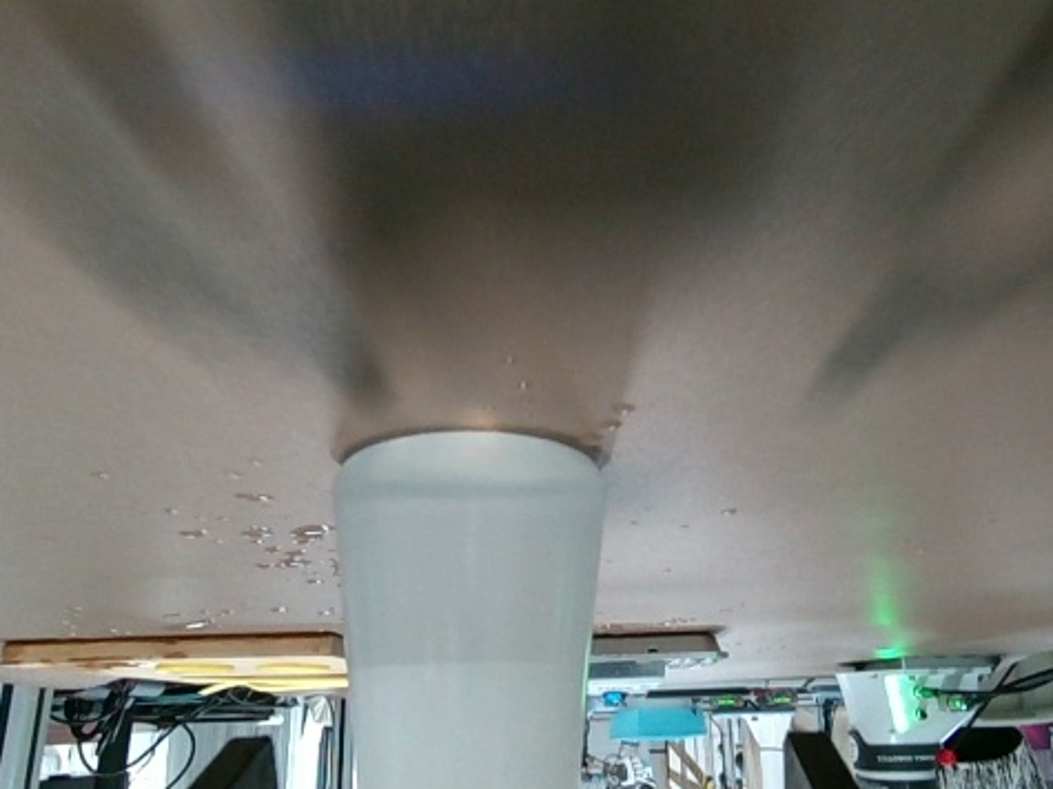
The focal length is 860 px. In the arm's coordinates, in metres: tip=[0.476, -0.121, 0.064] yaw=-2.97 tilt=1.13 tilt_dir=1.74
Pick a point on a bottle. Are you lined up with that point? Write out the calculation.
Bottle: at (473, 650)
Where the gripper would land if it went straight down: (535, 405)
Offset right in the picture ≈ -0.015 m
Offset up in the picture ≈ -0.022 m
Picture right, in the arm's axes = (cos(yaw), sin(yaw)) = (cos(-2.97), sin(-2.97)) = (-0.985, -0.171)
Picture up, in the arm's axes = (-sin(yaw), cos(yaw)) = (0.171, -0.985)
Move = offset right · picture right + offset up · picture up = -0.015 · (-0.985, -0.171) + (-0.022) · (0.171, -0.985) = (0.011, 0.024) m
New position = tip + move = (0.476, -0.121) + (0.011, 0.024) = (0.487, -0.097) m
Length of the move = √(0.011² + 0.024²) = 0.026 m
Lined up (within 0.02 m)? 0.026 ≥ 0.02, so no
